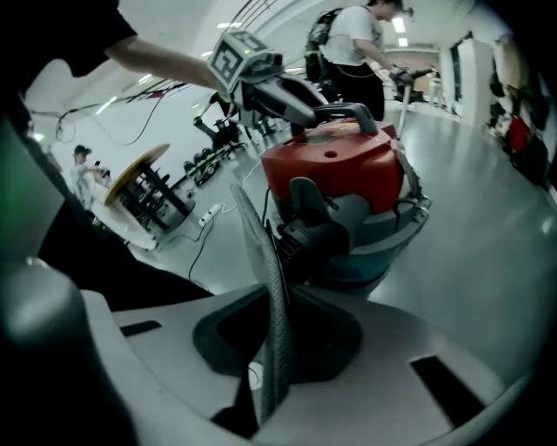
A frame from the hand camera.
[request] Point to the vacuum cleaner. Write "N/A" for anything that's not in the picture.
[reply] (335, 165)
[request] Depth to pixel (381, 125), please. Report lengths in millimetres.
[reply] Looking through the camera, pixel (381, 125) is about 155 mm away.
